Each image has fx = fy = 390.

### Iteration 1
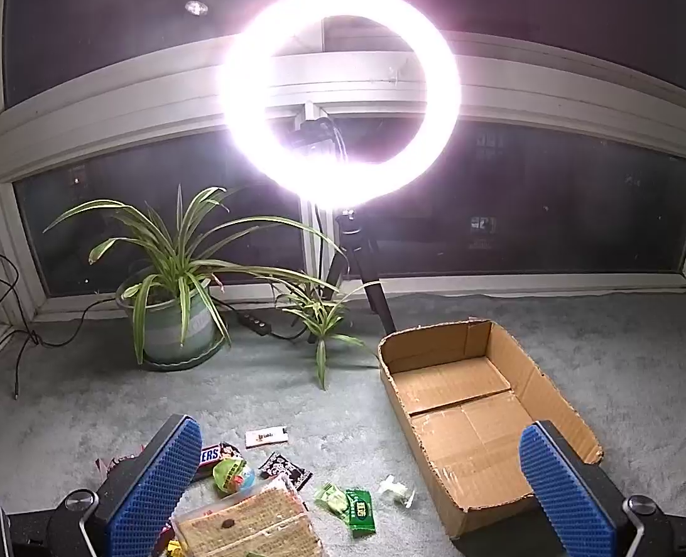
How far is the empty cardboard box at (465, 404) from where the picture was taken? 44.2 cm

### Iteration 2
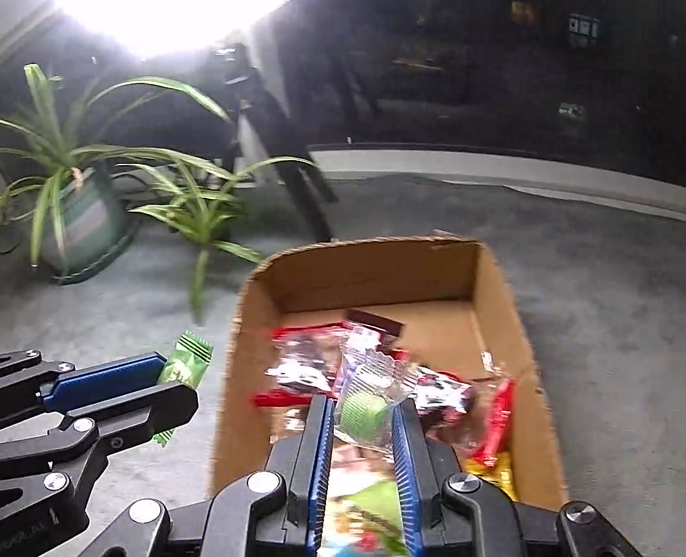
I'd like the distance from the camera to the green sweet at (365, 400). 10.9 cm
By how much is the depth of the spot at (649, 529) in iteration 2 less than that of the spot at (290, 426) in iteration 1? 28.1 cm
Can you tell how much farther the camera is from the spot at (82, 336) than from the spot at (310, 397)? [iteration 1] 14.4 cm
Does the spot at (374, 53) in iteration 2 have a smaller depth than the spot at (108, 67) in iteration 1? Yes
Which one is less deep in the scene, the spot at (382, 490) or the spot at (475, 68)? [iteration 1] The spot at (382, 490)
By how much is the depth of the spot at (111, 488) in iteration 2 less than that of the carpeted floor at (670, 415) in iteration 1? 14.4 cm
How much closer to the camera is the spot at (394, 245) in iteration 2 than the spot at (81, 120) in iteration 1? 22.1 cm
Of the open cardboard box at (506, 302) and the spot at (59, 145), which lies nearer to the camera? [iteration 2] The open cardboard box at (506, 302)
